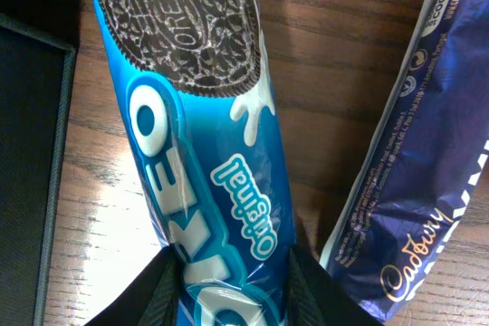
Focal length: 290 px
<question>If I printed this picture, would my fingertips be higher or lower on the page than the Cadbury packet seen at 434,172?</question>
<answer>lower</answer>
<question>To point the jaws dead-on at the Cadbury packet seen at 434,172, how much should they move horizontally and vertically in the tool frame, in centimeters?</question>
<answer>right 6.4 cm; up 3.1 cm</answer>
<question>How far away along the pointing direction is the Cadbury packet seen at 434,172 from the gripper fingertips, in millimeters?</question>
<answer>approximately 9 mm</answer>
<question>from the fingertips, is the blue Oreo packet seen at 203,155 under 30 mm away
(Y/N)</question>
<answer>N</answer>
